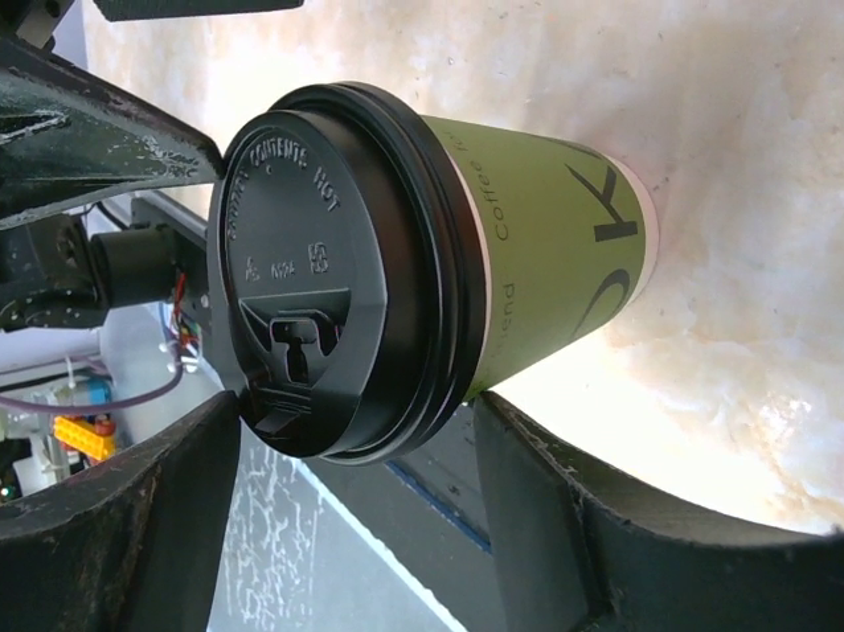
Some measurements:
Is the cup @ (433, 243) on the left or right of the gripper as seen in the photo? Right
How far is it from the fingertips to the black lid? Roughly is fine. Say it as you would aloud. Forty-one millimetres
How far away from the viewer does the cup @ (433, 243) sit? Roughly is fine. Say it as you would aloud. One hundred six millimetres
